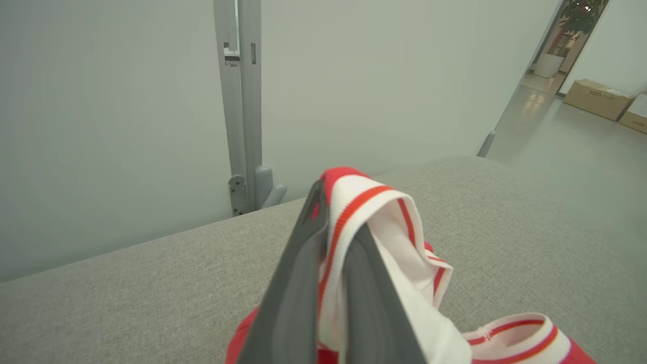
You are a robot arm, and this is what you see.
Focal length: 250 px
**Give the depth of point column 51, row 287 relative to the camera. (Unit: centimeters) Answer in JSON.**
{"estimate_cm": 17.3}

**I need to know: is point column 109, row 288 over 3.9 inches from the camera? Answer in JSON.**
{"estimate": true}

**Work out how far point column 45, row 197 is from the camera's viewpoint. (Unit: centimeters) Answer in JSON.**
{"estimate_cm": 32.6}

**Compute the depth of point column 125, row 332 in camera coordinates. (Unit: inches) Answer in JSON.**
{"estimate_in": 6.1}

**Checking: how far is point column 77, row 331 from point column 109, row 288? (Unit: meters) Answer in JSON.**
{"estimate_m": 0.035}

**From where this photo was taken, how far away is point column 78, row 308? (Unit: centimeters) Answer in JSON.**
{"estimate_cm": 16.3}

